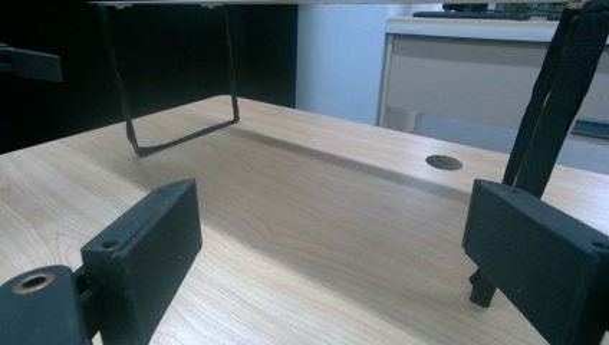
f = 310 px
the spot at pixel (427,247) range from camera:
29.2 centimetres
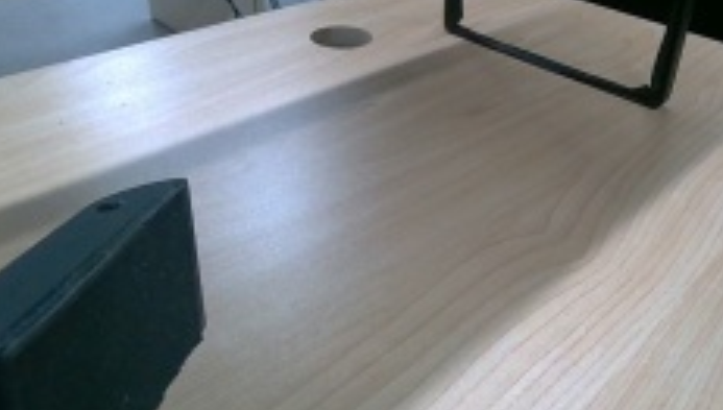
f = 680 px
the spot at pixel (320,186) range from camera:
39.5 centimetres
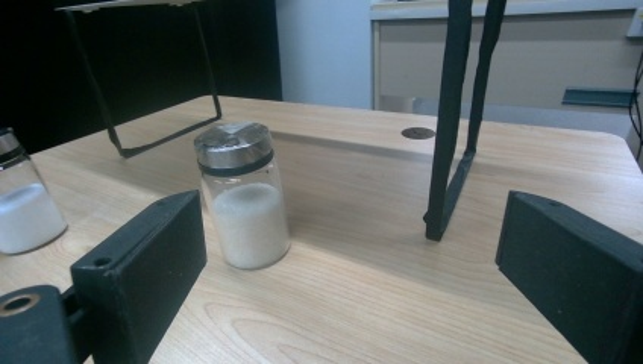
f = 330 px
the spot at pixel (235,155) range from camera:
26.2 centimetres
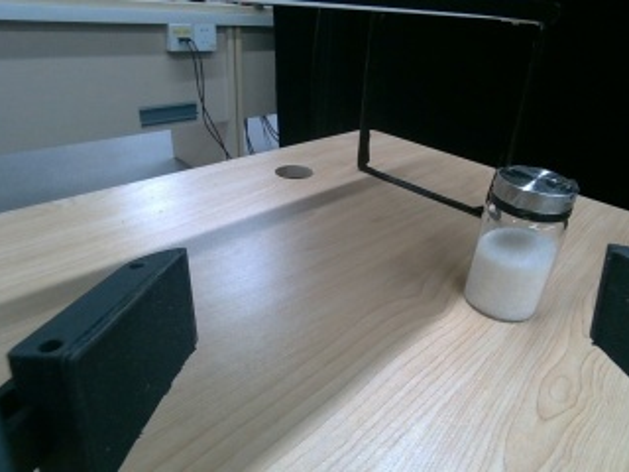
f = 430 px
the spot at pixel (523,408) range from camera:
25.7 centimetres
